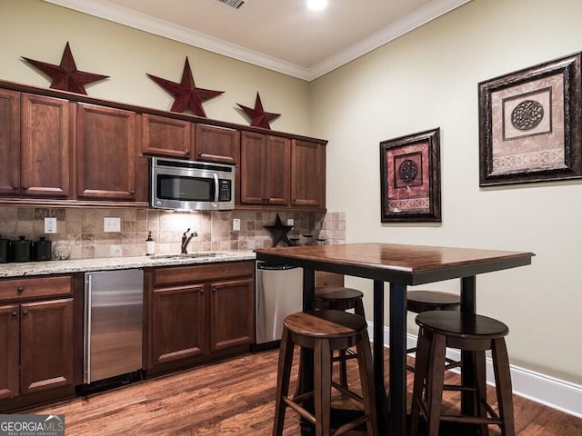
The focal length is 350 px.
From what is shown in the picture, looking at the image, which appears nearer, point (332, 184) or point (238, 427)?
point (238, 427)

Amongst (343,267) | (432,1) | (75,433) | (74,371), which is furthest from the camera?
(432,1)

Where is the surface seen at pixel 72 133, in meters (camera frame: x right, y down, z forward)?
(-1.63, -0.63, 2.56)

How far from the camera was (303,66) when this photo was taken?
4.18 metres

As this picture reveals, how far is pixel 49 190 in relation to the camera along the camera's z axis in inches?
98.0

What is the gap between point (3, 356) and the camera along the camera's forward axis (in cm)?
211

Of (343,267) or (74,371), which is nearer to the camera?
(343,267)

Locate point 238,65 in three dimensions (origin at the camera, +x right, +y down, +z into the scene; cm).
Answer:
(-57, -167, 379)

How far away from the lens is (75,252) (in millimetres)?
2852

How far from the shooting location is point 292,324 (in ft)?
5.47

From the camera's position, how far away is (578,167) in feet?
6.98

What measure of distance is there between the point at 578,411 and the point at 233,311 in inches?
98.4

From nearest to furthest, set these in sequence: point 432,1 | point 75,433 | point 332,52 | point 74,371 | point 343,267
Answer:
point 343,267 → point 75,433 → point 74,371 → point 432,1 → point 332,52

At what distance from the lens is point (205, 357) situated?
9.59ft

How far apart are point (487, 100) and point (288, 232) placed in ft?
7.97

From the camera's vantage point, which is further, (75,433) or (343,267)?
(75,433)

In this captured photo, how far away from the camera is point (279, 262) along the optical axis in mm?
1840

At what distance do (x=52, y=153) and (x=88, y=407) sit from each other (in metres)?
1.77

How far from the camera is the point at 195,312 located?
286cm

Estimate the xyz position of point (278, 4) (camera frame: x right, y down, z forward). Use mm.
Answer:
(-105, -1835, 2957)

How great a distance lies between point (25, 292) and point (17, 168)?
86 cm

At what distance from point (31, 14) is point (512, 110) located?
3.69 m

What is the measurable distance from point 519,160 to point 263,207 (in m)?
2.26
